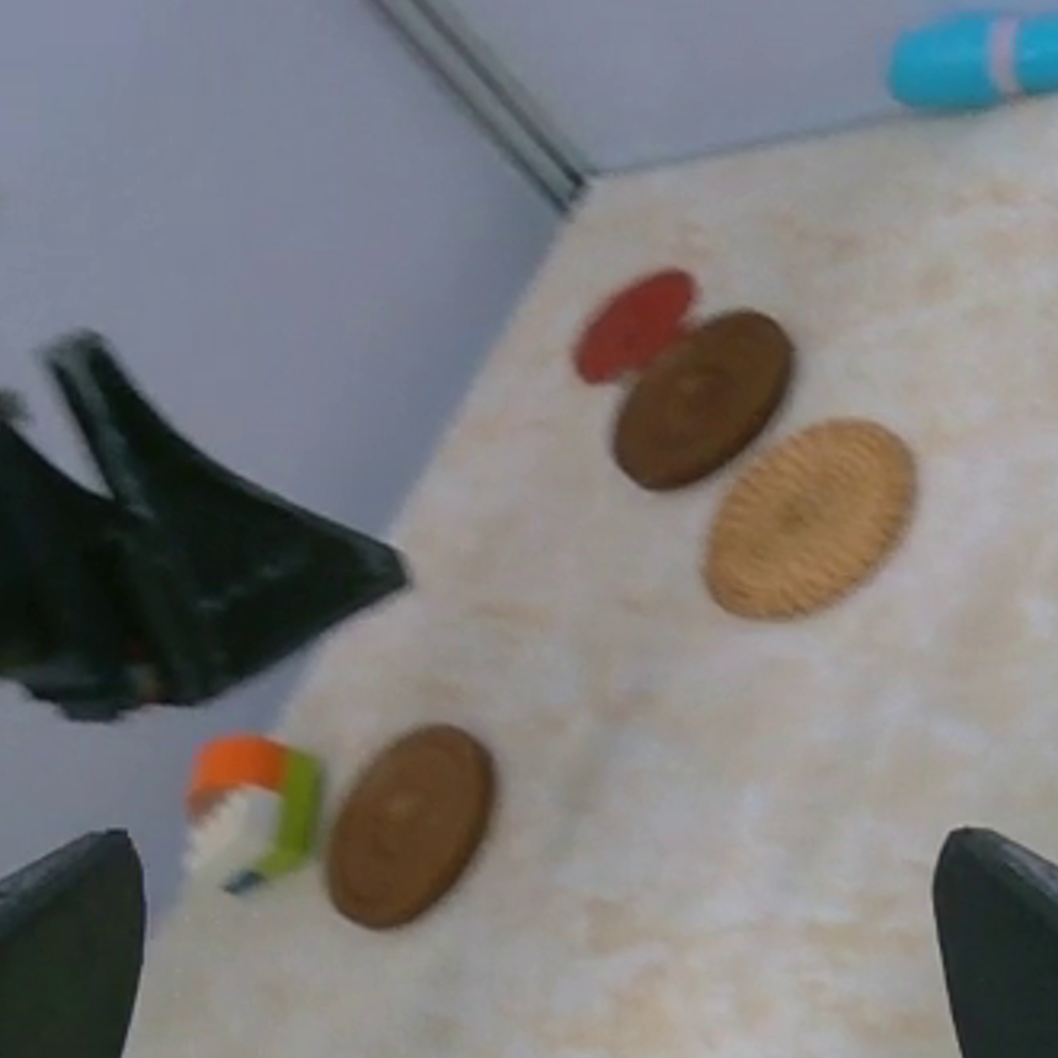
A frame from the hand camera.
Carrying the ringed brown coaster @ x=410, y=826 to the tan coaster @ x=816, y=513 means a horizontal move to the right in the frame.
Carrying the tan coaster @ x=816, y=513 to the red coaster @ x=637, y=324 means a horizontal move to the left in the frame.
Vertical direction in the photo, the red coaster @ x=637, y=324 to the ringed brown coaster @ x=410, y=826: down.
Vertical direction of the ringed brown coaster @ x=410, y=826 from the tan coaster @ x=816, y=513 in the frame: down
